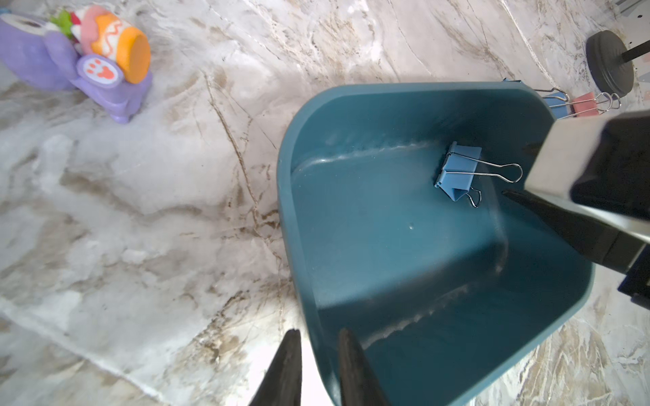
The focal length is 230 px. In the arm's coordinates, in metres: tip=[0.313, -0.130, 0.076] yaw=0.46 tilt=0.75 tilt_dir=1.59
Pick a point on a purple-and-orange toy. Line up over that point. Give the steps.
Purple-and-orange toy: at (50, 69)
Spot straight below the gripper: (322, 338)
Offset right in the image ≈ -0.120 m
Offset up in the image ≈ 0.110 m
Image right, in the arm's axes = (cos(yaw), sin(yaw)) = (cos(0.46), sin(0.46)) = (0.896, 0.444)
Image up, in the arm's axes = (-sin(yaw), cos(yaw)) = (-0.444, 0.896)
Move = offset right × image right + offset up × image up = -0.120 × (0.896, 0.444) + 0.110 × (-0.444, 0.896) = (-0.156, 0.045) m
Goal = tip + move = (0.313, -0.130) + (-0.156, 0.045) = (0.157, -0.085) m
Length of the move = √((-0.156)² + 0.045²) = 0.162 m
Lined up before moving (within 0.02 m)? 0.162 ≥ 0.02, so no
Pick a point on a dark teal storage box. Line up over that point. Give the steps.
Dark teal storage box: at (452, 284)
Spot straight below the gripper: (322, 338)
Offset right in the image ≈ 0.149 m
Offset up in the image ≈ 0.009 m
Image right, in the arm's axes = (cos(yaw), sin(yaw)) = (cos(0.46), sin(0.46)) = (0.896, 0.444)
Image up, in the arm's axes = (-sin(yaw), cos(yaw)) = (-0.444, 0.896)
Move = offset right × image right + offset up × image up = 0.149 × (0.896, 0.444) + 0.009 × (-0.444, 0.896) = (0.130, 0.074) m
Goal = tip + move = (0.313, -0.130) + (0.130, 0.074) = (0.443, -0.056) m
Length of the move = √(0.130² + 0.074²) = 0.150 m
Lined up before moving (within 0.02 m)? 0.150 ≥ 0.02, so no
